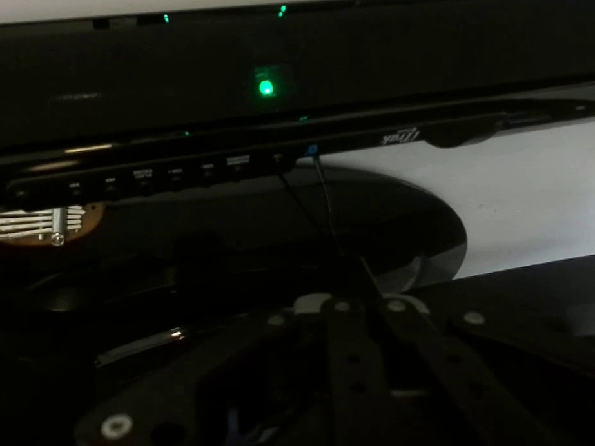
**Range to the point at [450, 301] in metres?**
around 0.363 m

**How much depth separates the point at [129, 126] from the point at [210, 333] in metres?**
around 0.123 m

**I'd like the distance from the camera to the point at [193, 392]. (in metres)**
around 0.092 m

